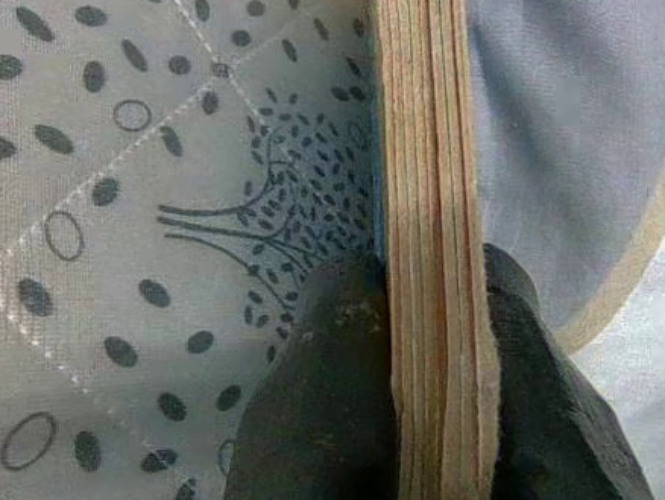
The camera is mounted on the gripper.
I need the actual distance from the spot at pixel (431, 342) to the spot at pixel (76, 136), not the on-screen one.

0.106 m

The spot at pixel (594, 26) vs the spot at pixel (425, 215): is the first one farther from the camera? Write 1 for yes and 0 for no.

1

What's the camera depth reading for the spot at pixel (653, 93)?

0.157 m

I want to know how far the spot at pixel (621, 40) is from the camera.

0.161 m

